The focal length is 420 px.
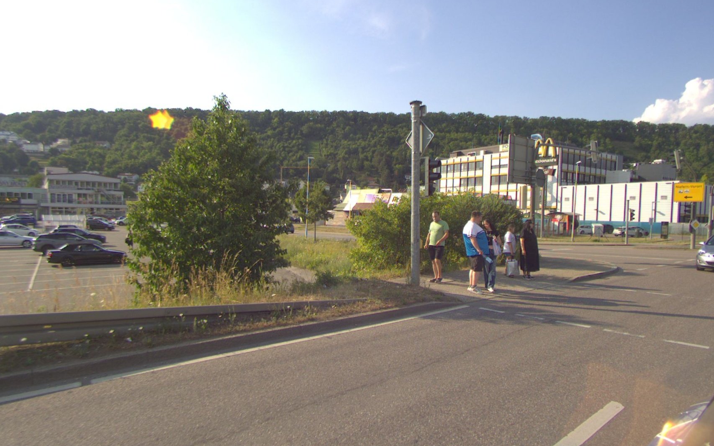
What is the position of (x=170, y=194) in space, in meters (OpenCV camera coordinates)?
(-4.13, -0.61, 8.99)

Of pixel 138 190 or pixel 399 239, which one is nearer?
pixel 138 190

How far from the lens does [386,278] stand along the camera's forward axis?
10.1 metres

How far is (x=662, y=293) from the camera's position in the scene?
32.0ft

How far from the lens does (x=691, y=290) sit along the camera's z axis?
34.6 ft

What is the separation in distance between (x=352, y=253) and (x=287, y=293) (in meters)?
4.74

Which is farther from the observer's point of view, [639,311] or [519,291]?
[519,291]

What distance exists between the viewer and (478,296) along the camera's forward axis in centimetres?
902

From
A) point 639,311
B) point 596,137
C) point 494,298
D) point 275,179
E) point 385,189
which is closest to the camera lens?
point 639,311

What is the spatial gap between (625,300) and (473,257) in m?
3.10

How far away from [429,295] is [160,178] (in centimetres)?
611

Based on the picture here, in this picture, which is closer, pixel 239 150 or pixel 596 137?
pixel 239 150

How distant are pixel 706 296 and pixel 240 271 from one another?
10.5 metres

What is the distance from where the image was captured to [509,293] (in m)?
9.61

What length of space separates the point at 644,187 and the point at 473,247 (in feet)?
288

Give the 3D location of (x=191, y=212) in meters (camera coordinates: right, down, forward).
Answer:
(-3.49, -0.22, 8.57)

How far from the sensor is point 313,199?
35.4 metres

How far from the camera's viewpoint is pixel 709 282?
1221 centimetres

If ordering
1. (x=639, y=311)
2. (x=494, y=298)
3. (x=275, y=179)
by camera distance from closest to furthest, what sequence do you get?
(x=639, y=311)
(x=494, y=298)
(x=275, y=179)

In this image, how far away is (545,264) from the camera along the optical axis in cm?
1469

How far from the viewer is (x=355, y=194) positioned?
251 ft

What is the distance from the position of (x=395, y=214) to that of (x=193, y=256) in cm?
563

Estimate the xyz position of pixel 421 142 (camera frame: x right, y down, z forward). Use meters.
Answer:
(1.44, -1.74, 9.47)
